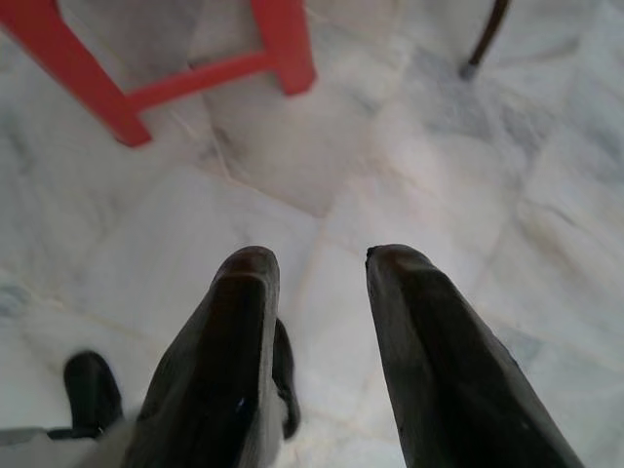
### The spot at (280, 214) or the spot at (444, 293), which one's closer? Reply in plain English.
The spot at (444, 293) is nearer the lens.

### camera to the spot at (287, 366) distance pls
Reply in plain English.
Estimated at 61.4 cm.

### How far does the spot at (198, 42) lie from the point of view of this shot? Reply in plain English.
The spot at (198, 42) sits about 64.6 cm away.

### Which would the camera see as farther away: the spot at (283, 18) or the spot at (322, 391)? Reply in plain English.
That's the spot at (322, 391).

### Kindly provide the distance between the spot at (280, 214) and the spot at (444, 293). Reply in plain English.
About 57.7 cm apart.

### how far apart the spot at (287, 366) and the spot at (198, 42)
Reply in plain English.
They're about 54.3 cm apart.

